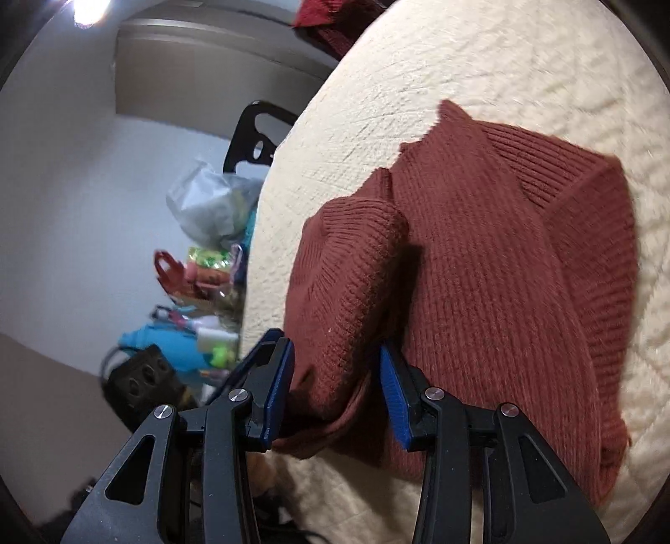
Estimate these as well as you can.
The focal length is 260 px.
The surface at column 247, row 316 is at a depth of 20.8 inches.
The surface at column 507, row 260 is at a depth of 3.3 inches.
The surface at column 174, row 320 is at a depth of 25.1 inches.
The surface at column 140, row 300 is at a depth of 30.6 inches.
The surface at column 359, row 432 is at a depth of 5.1 inches.
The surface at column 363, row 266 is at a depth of 4.3 inches.
